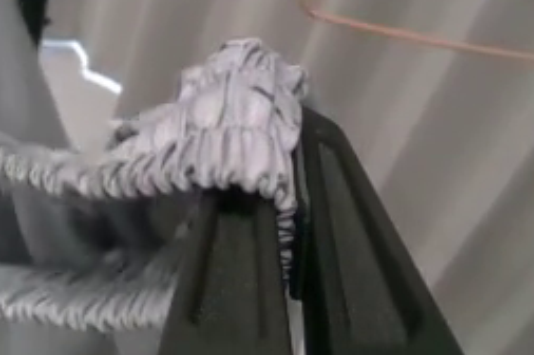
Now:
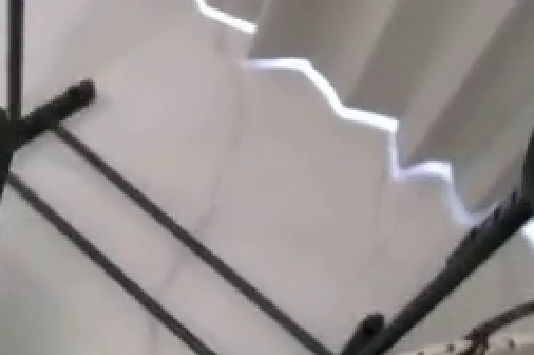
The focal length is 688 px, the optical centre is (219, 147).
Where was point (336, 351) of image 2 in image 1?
out of view
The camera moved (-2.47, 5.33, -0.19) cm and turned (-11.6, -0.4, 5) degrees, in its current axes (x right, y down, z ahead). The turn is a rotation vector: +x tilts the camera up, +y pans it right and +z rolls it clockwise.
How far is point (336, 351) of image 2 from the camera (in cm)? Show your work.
In image 1: out of view, so can't triangulate
Estimated depth ≈ 118.2 cm
